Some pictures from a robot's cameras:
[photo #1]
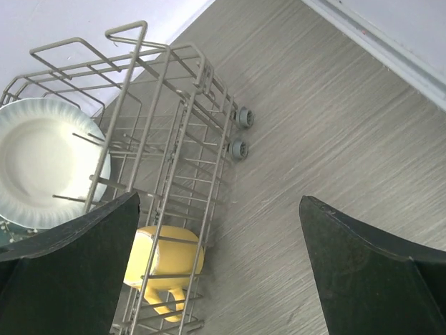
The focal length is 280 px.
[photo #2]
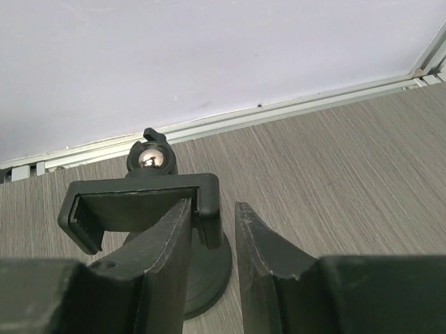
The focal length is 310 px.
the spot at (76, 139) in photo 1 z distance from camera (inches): 19
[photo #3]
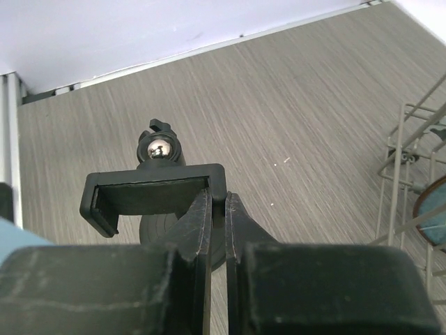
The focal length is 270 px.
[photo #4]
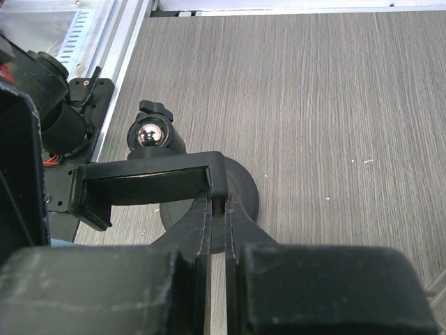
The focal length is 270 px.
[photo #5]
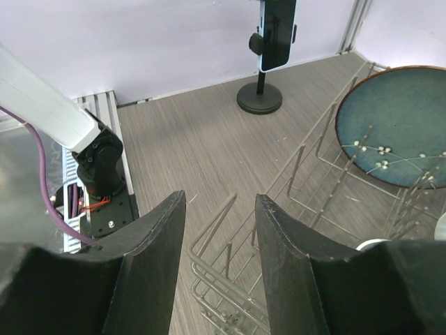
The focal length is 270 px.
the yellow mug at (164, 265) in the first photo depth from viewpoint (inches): 12
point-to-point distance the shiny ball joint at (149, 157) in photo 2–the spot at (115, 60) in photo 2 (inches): 10
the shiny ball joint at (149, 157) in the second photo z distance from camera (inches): 7
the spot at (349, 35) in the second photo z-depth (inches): 18
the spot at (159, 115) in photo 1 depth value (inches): 21
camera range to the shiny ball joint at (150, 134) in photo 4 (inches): 6
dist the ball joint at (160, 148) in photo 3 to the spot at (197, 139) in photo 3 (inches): 9
